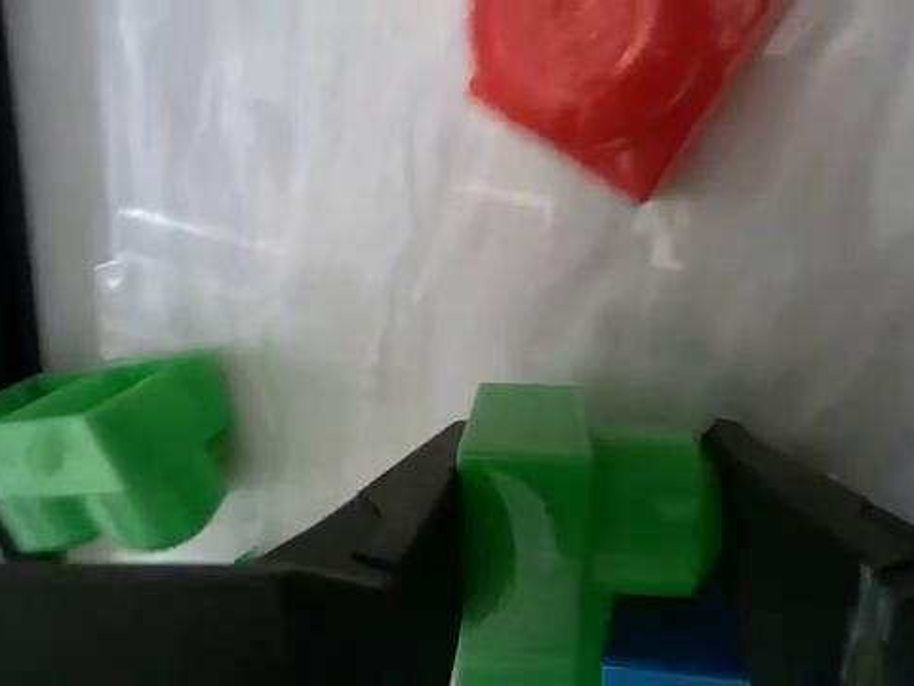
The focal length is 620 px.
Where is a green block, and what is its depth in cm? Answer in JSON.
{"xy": [591, 502], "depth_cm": 7.9}
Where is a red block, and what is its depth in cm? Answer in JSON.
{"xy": [608, 73], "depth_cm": 7.8}
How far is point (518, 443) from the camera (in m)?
0.082
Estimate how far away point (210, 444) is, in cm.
16.9
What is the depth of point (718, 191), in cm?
10.8
